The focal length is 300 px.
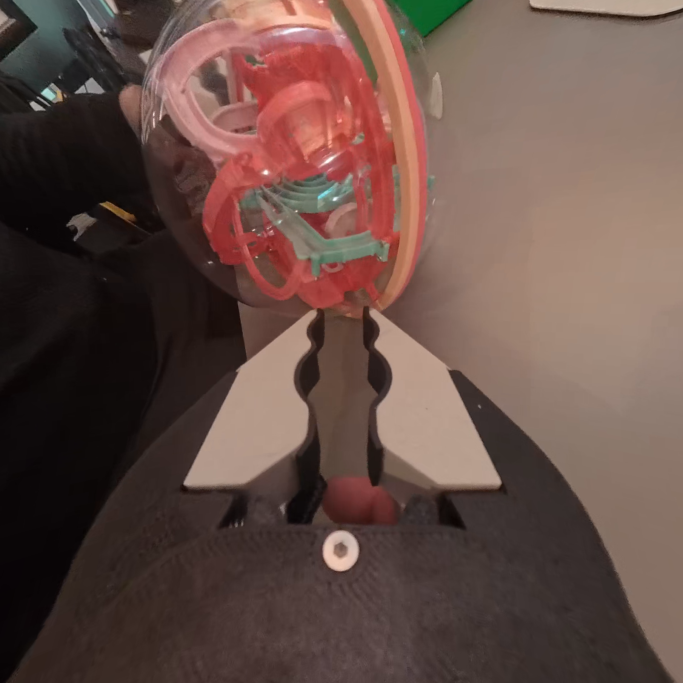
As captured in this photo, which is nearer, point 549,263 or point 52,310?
point 549,263

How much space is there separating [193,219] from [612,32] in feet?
1.14

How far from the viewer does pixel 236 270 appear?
5.82 inches

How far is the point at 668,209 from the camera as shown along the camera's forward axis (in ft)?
0.51

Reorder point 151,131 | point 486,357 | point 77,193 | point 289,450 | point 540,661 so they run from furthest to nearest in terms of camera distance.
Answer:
point 77,193 → point 486,357 → point 151,131 → point 289,450 → point 540,661

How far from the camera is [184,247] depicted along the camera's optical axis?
155mm

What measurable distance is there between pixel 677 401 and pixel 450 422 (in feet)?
0.38

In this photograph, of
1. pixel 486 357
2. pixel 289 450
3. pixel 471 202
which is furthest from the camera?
pixel 471 202

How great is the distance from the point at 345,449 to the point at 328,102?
6.31 inches

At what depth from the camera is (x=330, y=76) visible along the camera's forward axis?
104 millimetres

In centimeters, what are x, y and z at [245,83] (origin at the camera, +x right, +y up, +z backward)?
(-3.5, 9.3, -11.0)

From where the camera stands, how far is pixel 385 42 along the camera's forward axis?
0.301ft

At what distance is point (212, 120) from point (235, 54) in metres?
0.02

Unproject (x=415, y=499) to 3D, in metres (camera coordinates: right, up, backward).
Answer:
(0.015, -0.032, -0.060)

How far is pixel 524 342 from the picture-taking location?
0.16 m

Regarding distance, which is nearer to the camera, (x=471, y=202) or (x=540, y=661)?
(x=540, y=661)

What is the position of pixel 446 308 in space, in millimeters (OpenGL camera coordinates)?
(65, 20, -186)

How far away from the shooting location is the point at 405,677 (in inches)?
1.48

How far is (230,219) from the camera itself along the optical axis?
0.13 metres

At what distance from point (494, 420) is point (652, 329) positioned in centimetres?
11.8

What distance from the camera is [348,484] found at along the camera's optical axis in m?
0.16

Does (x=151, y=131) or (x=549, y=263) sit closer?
(x=151, y=131)

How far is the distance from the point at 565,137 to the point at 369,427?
0.26m
